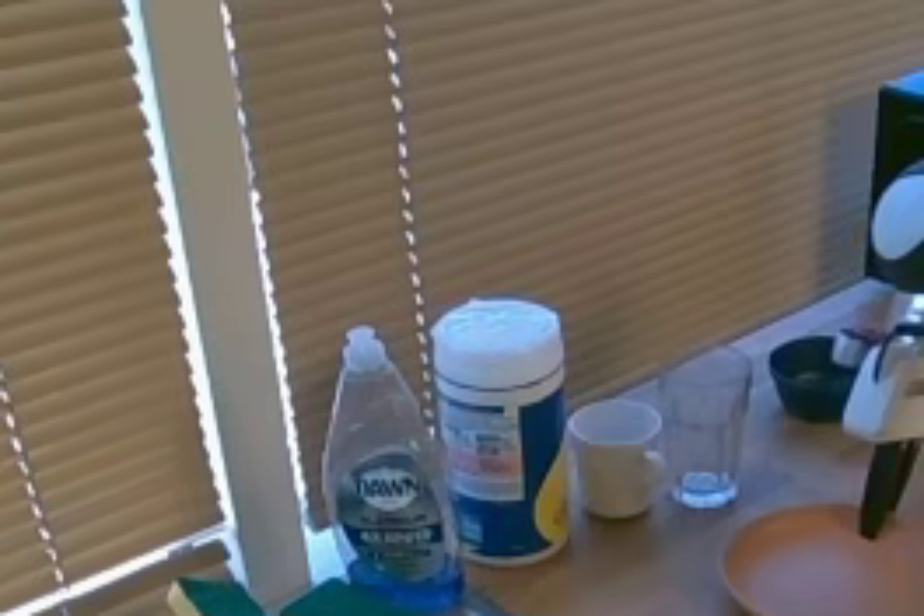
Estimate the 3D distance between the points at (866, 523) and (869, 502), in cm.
2.0
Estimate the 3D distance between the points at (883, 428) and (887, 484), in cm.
9.3
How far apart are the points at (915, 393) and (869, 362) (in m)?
0.060
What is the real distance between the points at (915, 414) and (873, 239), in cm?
18.3
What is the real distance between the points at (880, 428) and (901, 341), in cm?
7.4
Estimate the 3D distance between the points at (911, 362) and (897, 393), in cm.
2.8
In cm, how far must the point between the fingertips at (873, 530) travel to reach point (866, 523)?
1.2
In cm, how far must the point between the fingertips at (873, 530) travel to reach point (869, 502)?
3.0
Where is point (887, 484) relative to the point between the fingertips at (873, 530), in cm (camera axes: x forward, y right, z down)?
-3.0, 0.7, -4.0
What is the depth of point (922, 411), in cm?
118.1
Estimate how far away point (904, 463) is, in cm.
121.1
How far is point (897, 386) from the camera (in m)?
1.120
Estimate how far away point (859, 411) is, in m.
1.124
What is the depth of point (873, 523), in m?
1.224
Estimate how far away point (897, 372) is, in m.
1.112
